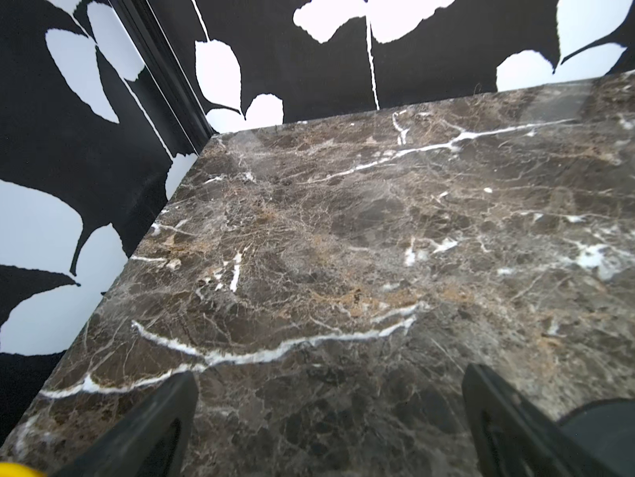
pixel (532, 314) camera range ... 17 cm
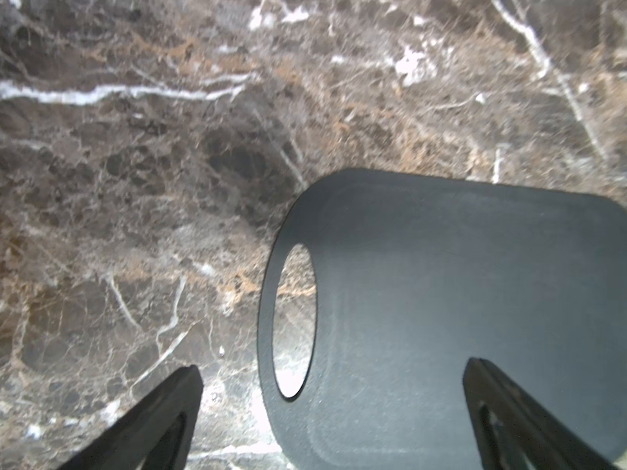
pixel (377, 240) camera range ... 20 cm
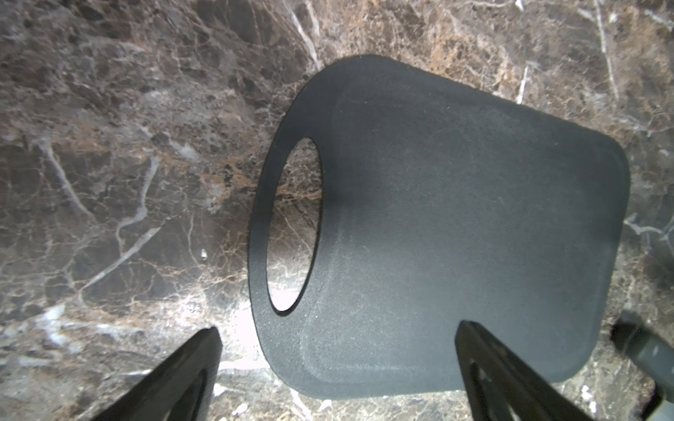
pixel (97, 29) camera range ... 11 cm
